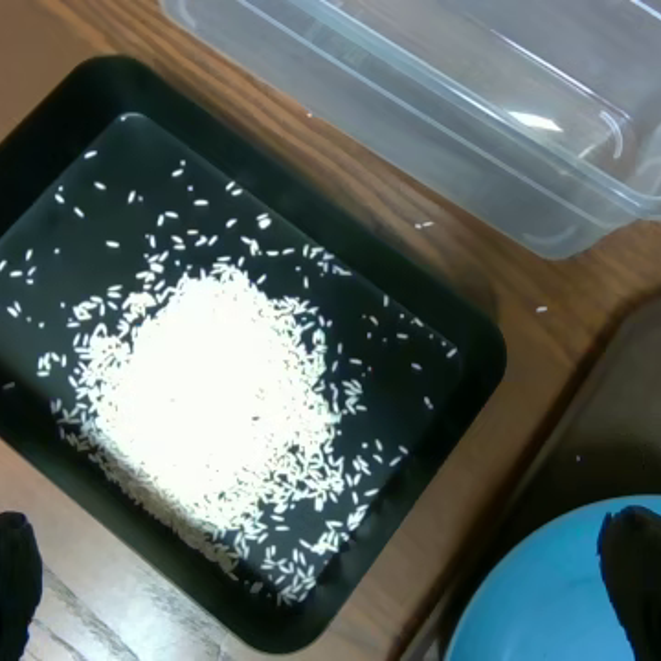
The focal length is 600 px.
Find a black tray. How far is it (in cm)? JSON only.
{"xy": [114, 109], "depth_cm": 34.0}
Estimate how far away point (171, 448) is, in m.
0.309
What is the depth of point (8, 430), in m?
0.299
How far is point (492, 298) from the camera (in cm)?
33.7
